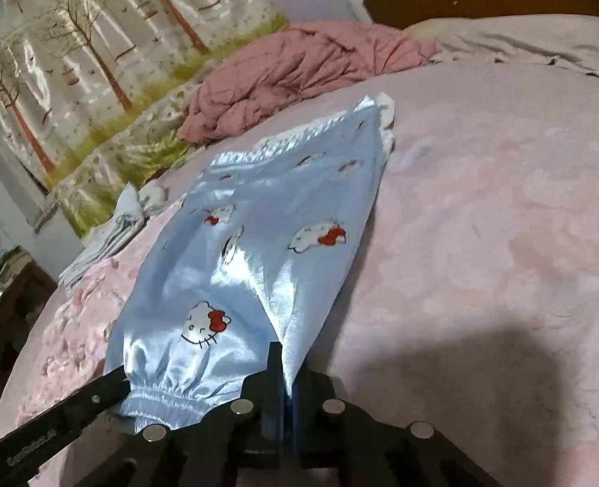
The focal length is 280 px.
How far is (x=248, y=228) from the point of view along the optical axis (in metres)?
0.189

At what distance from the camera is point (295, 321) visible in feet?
0.371

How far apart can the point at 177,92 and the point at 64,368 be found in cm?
124.7

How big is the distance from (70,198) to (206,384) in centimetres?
143.2

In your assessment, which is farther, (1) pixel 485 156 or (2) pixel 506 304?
(1) pixel 485 156

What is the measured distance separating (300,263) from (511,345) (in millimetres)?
101

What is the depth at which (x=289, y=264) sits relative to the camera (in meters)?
0.138

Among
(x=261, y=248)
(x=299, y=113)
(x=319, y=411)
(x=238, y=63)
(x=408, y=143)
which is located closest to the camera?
(x=319, y=411)

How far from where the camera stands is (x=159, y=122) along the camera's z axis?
1.129 m

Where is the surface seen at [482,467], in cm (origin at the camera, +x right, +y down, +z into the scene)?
(5.8, 6.5, 5.1)

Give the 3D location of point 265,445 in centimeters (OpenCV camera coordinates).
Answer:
(-0.8, 5.3, 6.0)

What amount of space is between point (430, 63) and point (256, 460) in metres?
0.830

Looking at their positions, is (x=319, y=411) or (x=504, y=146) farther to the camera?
(x=504, y=146)

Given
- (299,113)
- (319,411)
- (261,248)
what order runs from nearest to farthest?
(319,411) < (261,248) < (299,113)

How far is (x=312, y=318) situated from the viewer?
0.114 metres

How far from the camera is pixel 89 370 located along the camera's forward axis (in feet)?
0.667

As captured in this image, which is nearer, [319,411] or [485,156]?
[319,411]

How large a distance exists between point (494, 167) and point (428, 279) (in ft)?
0.341

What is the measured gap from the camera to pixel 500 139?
174mm

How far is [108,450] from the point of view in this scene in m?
0.121

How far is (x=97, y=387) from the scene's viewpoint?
12.0 cm

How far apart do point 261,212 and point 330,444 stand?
168mm

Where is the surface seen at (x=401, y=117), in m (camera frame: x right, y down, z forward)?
(0.130, -0.163, 0.321)
